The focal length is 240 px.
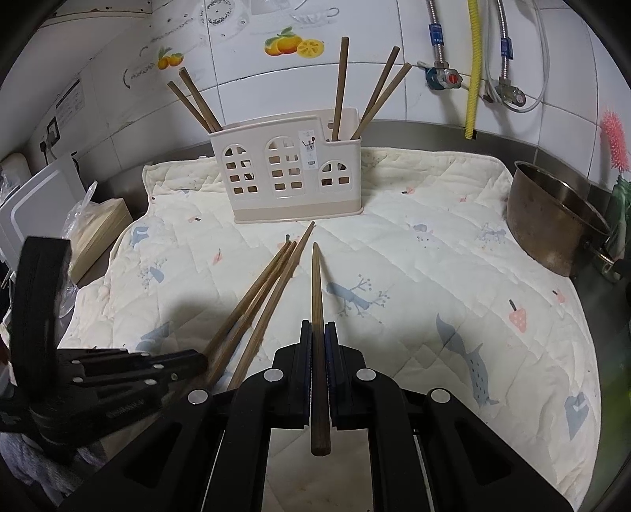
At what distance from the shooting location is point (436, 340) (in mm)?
176

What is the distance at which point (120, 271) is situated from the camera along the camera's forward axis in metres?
0.29

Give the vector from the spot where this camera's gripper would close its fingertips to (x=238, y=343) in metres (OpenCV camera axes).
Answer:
(-0.068, 0.030, 0.069)

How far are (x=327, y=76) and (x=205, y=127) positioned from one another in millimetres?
221

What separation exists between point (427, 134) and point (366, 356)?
1.235 ft

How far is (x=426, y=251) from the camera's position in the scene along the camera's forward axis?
260 mm

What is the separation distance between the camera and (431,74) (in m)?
0.27

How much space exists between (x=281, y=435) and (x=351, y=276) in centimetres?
16.2

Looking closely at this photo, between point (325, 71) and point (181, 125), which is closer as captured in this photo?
point (325, 71)

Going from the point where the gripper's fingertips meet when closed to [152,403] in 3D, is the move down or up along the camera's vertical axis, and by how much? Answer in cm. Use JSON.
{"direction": "down", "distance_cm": 3.3}

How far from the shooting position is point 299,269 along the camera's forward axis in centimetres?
25.9

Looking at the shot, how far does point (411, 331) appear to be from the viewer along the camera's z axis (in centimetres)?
18.8

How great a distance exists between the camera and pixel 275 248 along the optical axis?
0.29m

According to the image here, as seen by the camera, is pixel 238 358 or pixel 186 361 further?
pixel 238 358

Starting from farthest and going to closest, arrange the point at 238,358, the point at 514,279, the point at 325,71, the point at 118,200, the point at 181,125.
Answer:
the point at 118,200
the point at 181,125
the point at 325,71
the point at 514,279
the point at 238,358

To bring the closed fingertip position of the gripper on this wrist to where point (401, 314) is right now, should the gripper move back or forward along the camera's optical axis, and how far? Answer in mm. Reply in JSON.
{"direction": "forward", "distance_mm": 72}

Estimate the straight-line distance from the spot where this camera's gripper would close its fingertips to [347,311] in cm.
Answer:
8.7

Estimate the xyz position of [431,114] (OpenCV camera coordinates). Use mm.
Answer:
(207, -273, 331)

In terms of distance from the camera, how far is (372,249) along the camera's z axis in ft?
0.89

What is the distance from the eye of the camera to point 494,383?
5.32 inches

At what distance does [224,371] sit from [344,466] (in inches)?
4.72

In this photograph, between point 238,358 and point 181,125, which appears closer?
point 238,358

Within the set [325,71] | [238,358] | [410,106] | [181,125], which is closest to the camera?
[238,358]

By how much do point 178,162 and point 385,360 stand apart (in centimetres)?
47.4

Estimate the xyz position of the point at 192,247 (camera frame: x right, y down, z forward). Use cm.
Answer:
(-17.7, -2.9, 31.9)

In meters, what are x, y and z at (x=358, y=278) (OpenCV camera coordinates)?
(0.044, 0.011, 0.241)

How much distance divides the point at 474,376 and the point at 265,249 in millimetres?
262
